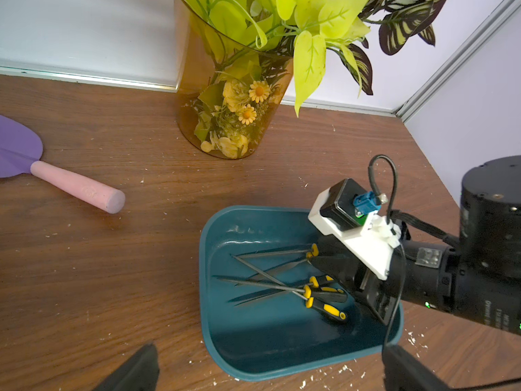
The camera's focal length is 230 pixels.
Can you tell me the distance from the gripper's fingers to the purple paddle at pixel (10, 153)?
35.2 centimetres
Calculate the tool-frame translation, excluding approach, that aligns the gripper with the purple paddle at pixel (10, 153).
left by 28.8 centimetres / up by 3.4 centimetres
